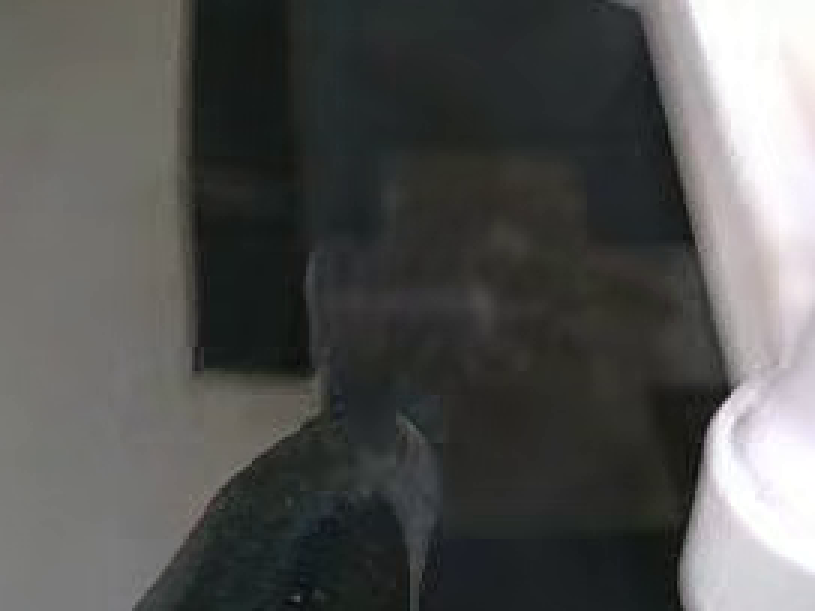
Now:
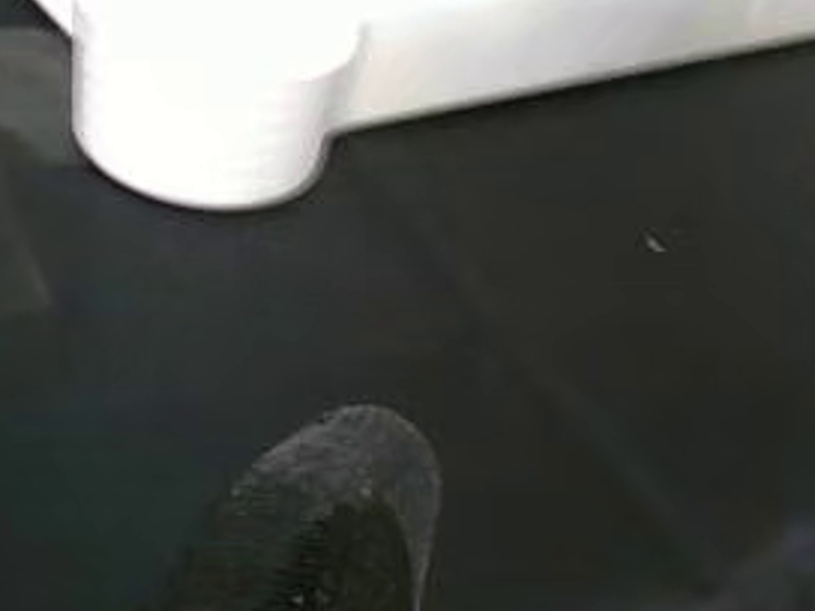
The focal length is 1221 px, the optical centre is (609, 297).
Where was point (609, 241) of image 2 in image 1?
out of view
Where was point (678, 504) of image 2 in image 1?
out of view
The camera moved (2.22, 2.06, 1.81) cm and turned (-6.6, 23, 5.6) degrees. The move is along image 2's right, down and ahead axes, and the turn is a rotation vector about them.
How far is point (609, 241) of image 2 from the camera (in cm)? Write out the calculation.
Match in image 1: out of view, so can't triangulate
Depth ~ 31.2 cm
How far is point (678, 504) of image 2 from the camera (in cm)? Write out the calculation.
Match in image 1: out of view, so can't triangulate
Depth ~ 25.0 cm
